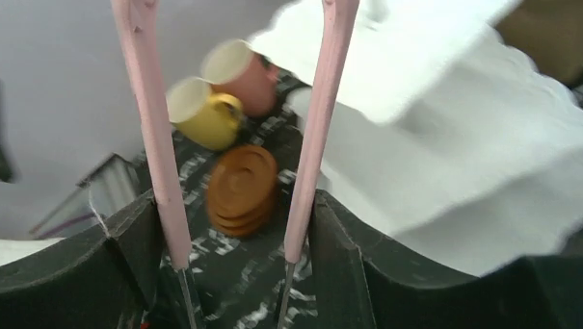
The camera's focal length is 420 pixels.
- Work out whether the yellow cup at (202, 114) or pixel (523, 105) is the more distant one. Reply in plain English.
- The yellow cup at (202, 114) is farther.
- How far away from the viewer does pixel (184, 63) sit in centimeters? Reply in plain English.
- The camera is 72.8 cm from pixel (184, 63).
- Camera-to-pixel (392, 260) range in centimeters? Reply in plain English.
- Approximately 8.4 cm.
- Judge whether the pink cup at (243, 75) lies more than 40 cm away from the camera.
- yep
- Along the viewing direction, how far away is pixel (63, 321) in centimeters? Reply in plain English.
- 6.5 cm from the camera.
- What distance is there between pixel (479, 297) and the yellow cup at (202, 114) in centimeters? Reply in plain English.
- Looks like 55.8 cm.
- Say whether pixel (117, 230) is located less than 20 cm from the camera that shot this.
- yep
